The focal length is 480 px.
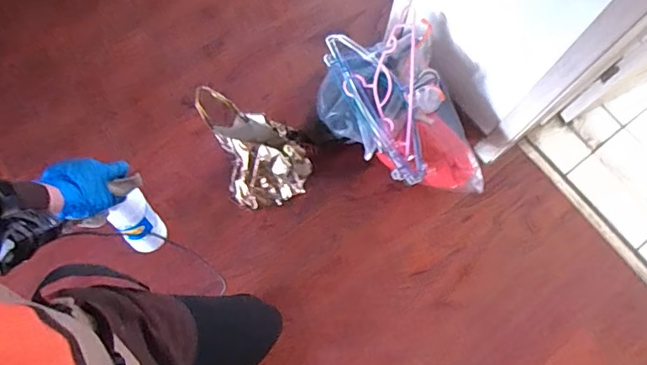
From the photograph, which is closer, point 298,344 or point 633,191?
point 298,344

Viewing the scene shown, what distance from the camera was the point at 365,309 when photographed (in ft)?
4.69

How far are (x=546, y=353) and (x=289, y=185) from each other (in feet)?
2.95

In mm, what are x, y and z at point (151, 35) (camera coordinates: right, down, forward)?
(-619, -528, 1721)

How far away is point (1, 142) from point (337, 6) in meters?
1.21

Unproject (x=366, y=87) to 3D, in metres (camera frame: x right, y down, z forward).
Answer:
(0.115, -0.254, 1.272)

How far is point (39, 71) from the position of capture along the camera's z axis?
1.67 meters

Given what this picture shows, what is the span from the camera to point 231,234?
1.48m

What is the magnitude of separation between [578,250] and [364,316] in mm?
701

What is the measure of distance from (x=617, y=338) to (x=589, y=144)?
0.62 m

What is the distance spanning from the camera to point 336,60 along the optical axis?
129.0cm

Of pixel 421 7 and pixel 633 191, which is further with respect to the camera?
pixel 633 191

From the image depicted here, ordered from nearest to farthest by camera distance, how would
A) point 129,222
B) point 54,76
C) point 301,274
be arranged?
1. point 129,222
2. point 301,274
3. point 54,76

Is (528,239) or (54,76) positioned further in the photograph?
(54,76)

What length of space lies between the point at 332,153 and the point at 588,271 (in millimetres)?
872

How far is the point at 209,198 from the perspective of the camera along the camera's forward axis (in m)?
1.50

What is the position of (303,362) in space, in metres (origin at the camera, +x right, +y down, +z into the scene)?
(-0.057, 0.519, 1.383)

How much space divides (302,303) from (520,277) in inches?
26.37

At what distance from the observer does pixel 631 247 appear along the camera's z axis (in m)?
1.48

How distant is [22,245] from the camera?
48.4 centimetres

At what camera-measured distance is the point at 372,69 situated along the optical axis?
4.294ft

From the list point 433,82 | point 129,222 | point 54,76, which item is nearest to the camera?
point 129,222

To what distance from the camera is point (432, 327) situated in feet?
4.62
